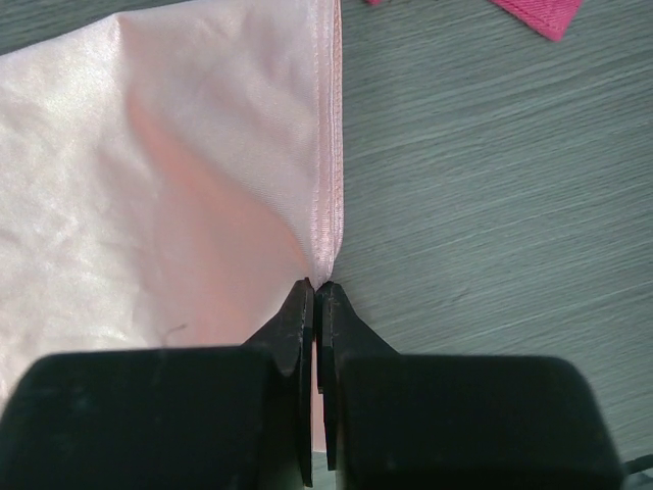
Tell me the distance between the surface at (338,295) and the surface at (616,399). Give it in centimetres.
Approx. 29.2 centimetres.

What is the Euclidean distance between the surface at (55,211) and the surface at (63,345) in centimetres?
Approx. 7.8 centimetres.

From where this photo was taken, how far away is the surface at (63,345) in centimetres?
Approx. 22.3 centimetres.

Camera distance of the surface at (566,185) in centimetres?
Approx. 24.3 centimetres.

